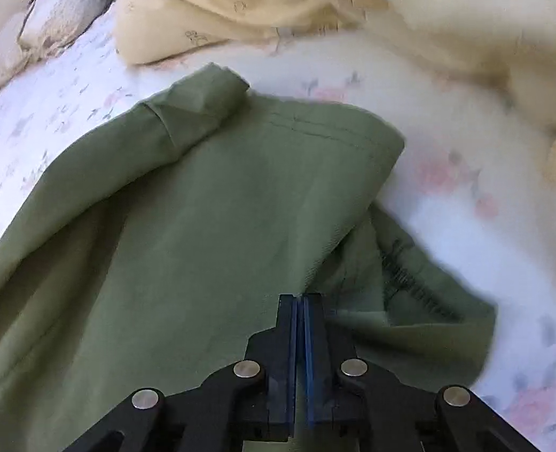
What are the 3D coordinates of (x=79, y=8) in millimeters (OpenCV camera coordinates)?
(-504, -527, 570)

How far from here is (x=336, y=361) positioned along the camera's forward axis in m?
0.08

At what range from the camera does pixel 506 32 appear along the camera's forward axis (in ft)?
0.23

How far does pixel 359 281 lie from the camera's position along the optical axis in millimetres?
124

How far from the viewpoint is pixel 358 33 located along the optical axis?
22.0 centimetres

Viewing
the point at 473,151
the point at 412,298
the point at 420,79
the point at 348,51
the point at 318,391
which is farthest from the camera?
the point at 348,51

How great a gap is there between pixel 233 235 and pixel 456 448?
0.12 m

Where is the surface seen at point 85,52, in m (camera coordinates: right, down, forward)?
(-0.364, -0.317, 0.472)

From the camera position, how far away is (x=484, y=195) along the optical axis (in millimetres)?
129

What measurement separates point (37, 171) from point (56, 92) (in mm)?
218

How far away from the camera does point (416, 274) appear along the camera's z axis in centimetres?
12.0

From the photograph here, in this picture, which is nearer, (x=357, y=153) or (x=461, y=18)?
(x=461, y=18)

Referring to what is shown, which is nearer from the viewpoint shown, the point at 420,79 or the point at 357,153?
the point at 357,153

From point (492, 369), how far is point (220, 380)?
0.324 feet

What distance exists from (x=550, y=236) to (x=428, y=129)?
85mm

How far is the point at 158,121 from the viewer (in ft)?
0.51

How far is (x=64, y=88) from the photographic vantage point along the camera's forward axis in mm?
398

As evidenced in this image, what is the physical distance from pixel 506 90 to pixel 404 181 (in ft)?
0.33

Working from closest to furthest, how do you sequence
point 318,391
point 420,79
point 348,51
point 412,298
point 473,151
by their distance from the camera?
point 318,391 → point 412,298 → point 473,151 → point 420,79 → point 348,51

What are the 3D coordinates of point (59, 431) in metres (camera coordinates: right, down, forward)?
(-0.126, 0.115, 0.127)

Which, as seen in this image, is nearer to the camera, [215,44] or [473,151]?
[473,151]

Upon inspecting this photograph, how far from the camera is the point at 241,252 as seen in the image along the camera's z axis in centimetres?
14.1

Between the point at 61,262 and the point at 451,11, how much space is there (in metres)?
0.21
